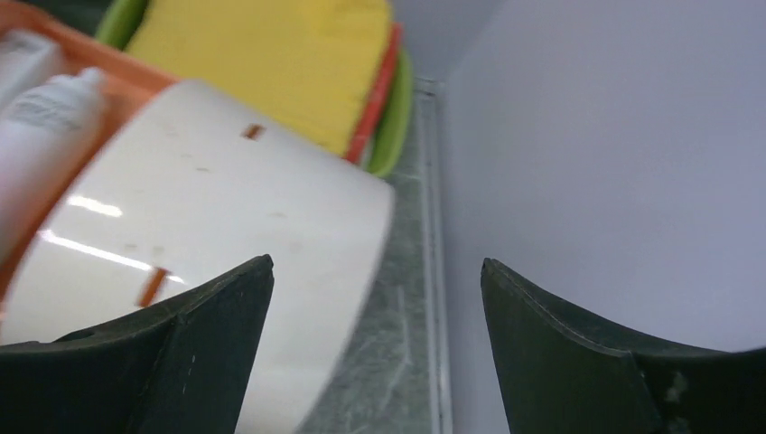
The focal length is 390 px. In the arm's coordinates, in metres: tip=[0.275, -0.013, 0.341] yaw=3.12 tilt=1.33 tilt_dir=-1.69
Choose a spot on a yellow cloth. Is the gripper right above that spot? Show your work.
Yellow cloth: at (288, 53)
Going straight down, the gripper lands at: (319, 311)
Offset right in the picture ≈ -0.035 m
Offset up in the picture ≈ 0.342 m
Picture right, in the arm's axes = (cos(yaw), sin(yaw)) = (cos(3.12), sin(3.12)) = (-1.000, 0.022)
Picture up, in the arm's axes = (-sin(yaw), cos(yaw)) = (-0.022, -1.000)
Move = offset right × picture right + offset up × picture up = -0.035 × (-1.000, 0.022) + 0.342 × (-0.022, -1.000) = (0.027, -0.343) m
Target = tip + move = (0.275, -0.013) + (0.027, -0.343) = (0.302, -0.356) m
Length of the move = √(0.027² + (-0.343)²) = 0.344 m
Lined up (within 0.02 m)? 0.344 ≥ 0.02, so no
